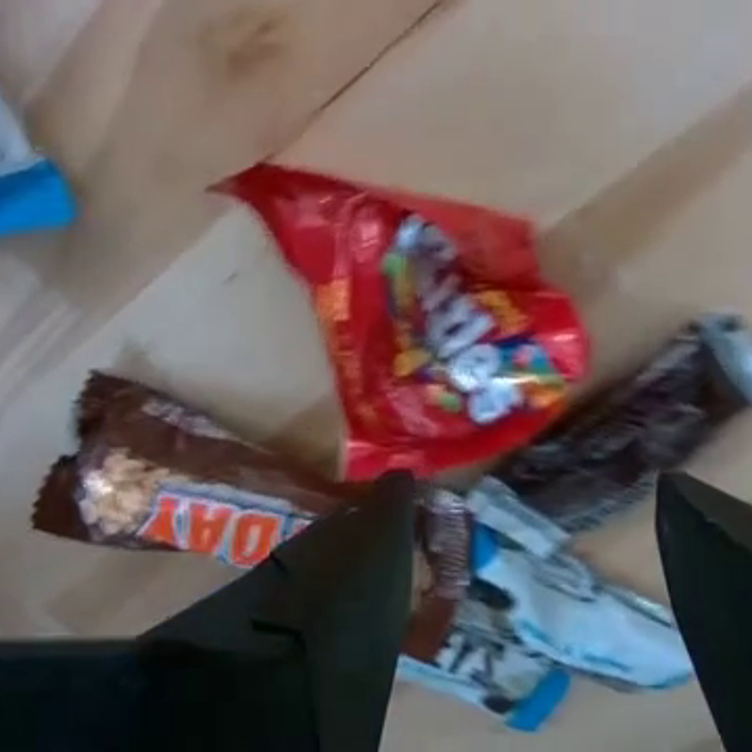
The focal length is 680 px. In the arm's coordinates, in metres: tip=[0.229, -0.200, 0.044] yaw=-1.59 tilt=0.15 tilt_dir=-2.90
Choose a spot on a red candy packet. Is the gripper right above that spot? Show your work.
Red candy packet: pixel (454, 335)
Going straight down, the gripper lands at: (520, 403)
Offset right in the picture ≈ -0.013 m
Offset up in the picture ≈ 0.013 m
Picture right, in the arm's axes = (cos(yaw), sin(yaw)) = (cos(-1.59), sin(-1.59)) = (-0.019, -1.000)
Picture up, in the arm's axes = (-sin(yaw), cos(yaw)) = (1.000, -0.019)
Move = offset right * picture right + offset up * picture up = -0.013 * (-0.019, -1.000) + 0.013 * (1.000, -0.019) = (0.013, 0.013) m
Goal = tip + move = (0.229, -0.200) + (0.013, 0.013) = (0.242, -0.187) m
Distance to move = sqrt(0.013^2 + 0.013^2) = 0.018 m
Lined up (within 0.02 m)? 0.018 < 0.02, so yes
